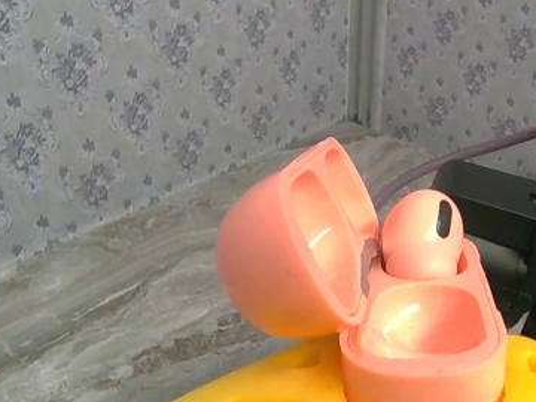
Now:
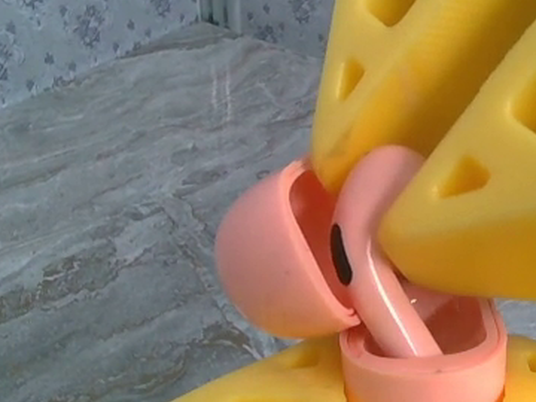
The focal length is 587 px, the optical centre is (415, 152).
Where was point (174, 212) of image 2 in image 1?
hidden
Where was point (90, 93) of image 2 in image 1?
[257, 177]
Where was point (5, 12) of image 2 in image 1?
[203, 110]
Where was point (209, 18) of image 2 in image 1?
[354, 118]
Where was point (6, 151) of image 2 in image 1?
[193, 221]
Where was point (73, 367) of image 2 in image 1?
out of view
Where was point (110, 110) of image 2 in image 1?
hidden
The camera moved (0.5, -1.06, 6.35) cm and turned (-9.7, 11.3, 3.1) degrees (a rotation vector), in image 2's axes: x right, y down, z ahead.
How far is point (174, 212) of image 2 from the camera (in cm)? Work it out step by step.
Match in image 1: hidden, so can't triangulate
Depth ≈ 47.8 cm
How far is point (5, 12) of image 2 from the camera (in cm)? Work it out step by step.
Match in image 1: (203, 110)
Lens distortion: too large to triangulate
Depth ≈ 56.2 cm
